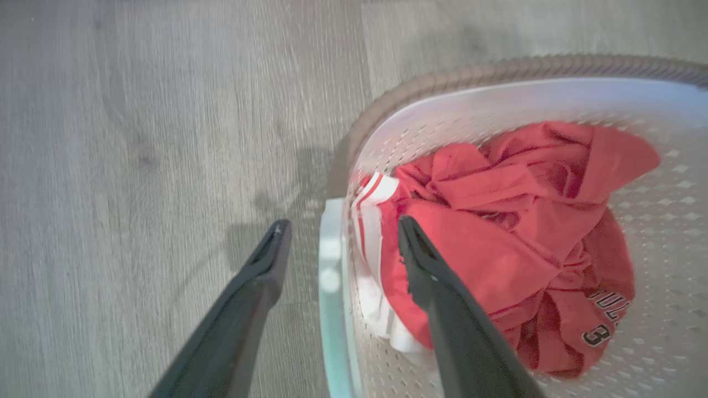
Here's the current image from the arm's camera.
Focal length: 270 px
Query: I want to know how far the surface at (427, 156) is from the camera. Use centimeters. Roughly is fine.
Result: roughly 23cm
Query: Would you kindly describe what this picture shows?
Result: Two dark gripper fingers reach over the edge of a light-coloured basket holding red and white fabric, on a grey wood-look floor.
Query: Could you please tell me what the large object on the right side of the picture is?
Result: A laundry basket
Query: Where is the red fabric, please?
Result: Inside the basket
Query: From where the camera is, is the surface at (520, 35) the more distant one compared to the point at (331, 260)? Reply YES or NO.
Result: YES
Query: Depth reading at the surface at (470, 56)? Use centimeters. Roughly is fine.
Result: roughly 31cm
